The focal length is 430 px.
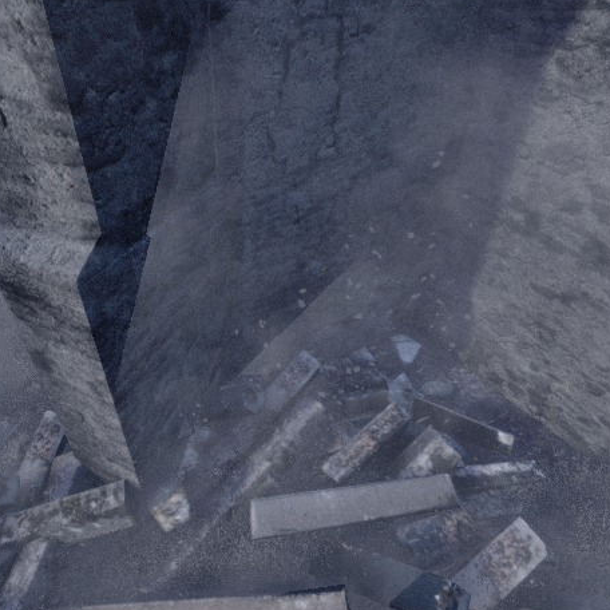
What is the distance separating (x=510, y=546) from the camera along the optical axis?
2.71 m

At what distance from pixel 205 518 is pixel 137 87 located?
267 cm

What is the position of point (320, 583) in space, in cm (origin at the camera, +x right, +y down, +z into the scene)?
(7, 152, 239)

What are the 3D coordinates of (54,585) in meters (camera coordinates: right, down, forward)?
(-1.61, 1.79, 2.62)

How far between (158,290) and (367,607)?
2.14m

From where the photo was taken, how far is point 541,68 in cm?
334

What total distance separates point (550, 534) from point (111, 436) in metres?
2.99

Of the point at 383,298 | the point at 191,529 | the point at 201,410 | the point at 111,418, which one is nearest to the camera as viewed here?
the point at 111,418

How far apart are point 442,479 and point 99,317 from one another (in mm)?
2627

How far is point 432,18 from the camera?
3165 millimetres

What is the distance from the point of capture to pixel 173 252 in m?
2.44

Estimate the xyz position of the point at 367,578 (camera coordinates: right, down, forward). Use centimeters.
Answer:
(34, 156, 253)

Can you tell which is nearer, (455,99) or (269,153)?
(269,153)

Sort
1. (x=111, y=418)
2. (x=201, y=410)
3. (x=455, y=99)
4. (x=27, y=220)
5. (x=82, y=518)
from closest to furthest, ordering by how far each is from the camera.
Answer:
(x=27, y=220) < (x=111, y=418) < (x=82, y=518) < (x=201, y=410) < (x=455, y=99)

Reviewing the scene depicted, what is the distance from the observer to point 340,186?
349cm

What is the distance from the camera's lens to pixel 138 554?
2.77 m

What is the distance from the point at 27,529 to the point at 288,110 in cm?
322

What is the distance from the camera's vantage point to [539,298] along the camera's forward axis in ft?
12.9

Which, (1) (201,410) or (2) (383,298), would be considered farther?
(2) (383,298)

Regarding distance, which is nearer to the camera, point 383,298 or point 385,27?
point 385,27

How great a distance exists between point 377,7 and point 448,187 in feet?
6.12

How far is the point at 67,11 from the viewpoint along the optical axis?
1.43 meters

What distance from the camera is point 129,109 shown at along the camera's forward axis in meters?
1.84
